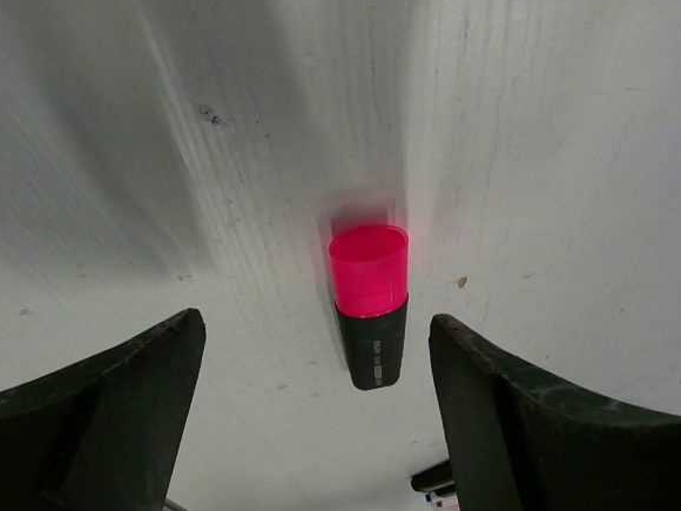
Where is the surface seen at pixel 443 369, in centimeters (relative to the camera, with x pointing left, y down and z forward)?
(-2.8, 3.2, 12.8)

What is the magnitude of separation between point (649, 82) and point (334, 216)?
9.9cm

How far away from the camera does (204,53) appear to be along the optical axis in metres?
0.106

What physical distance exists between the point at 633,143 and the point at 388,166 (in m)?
0.081

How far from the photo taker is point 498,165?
147 millimetres

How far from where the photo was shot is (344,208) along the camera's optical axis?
0.149 metres

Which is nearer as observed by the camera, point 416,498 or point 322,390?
point 322,390

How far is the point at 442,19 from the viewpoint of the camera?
10.9 centimetres

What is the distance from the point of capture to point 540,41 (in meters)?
0.118

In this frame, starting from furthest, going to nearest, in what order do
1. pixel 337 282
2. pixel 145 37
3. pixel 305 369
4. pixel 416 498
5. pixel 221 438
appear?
pixel 416 498, pixel 221 438, pixel 305 369, pixel 337 282, pixel 145 37

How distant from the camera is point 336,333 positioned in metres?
0.204

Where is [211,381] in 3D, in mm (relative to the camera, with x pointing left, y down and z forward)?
(62, 60, 218)

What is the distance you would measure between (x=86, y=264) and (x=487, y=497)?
135 mm

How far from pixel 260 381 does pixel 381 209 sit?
0.118 metres

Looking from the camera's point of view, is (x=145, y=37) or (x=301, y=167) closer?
(x=145, y=37)

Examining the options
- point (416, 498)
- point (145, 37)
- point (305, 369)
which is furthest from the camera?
point (416, 498)

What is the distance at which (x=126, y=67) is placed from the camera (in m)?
0.105

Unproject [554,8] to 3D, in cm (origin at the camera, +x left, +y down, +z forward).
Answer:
(-5.1, -5.9, 11.2)

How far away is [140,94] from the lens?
0.362ft

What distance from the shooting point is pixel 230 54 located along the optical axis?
0.107 meters

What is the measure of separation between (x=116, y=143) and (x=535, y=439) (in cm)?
11.6

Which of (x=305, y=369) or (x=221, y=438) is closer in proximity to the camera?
(x=305, y=369)
